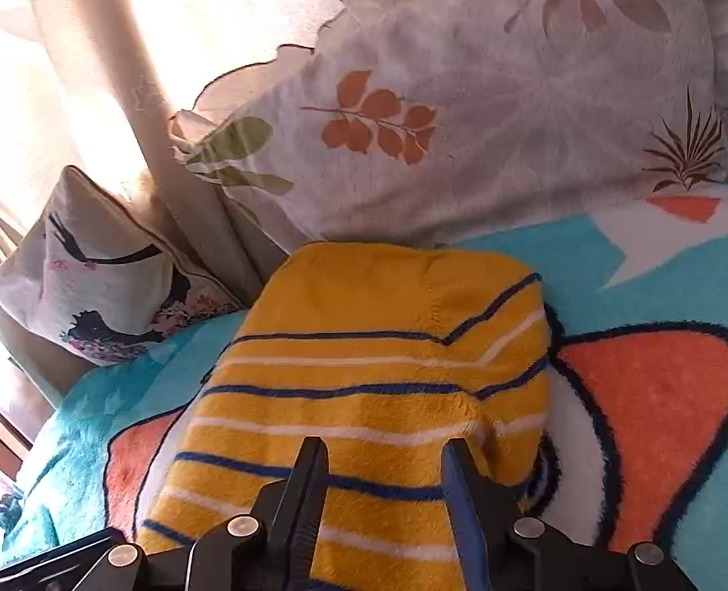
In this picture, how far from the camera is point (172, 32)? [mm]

approx. 294 mm

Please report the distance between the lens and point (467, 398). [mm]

approx. 155 mm

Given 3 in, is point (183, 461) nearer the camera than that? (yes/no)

no

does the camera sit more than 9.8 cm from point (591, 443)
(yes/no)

yes

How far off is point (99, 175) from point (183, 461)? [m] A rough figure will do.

approx. 0.39 m

